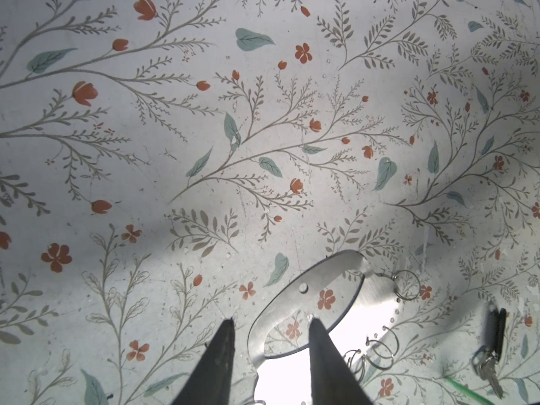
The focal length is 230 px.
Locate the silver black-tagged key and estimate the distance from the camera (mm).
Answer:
(497, 331), 231 mm

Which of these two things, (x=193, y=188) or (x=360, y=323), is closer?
(x=193, y=188)

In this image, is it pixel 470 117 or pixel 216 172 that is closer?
pixel 216 172

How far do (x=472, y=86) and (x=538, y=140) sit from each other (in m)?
0.111

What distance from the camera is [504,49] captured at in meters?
0.263

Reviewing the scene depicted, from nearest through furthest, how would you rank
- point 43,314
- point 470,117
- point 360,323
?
point 43,314, point 360,323, point 470,117

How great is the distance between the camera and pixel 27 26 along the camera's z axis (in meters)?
0.153

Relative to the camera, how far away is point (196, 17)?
0.180m

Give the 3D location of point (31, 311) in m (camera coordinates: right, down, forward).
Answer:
(-0.152, 0.065, 0.145)

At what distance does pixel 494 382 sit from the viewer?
23.0 cm

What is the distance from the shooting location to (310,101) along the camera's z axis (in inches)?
7.88

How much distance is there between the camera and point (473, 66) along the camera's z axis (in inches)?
9.84

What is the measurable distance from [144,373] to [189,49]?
0.737 feet

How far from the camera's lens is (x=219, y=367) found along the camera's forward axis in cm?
6.9

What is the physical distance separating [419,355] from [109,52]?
1.152 feet

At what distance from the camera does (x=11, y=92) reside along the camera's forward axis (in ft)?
0.487

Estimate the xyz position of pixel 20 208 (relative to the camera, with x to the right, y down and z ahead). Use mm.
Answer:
(-161, 4, 147)

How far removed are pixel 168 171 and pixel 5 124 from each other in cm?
10.2
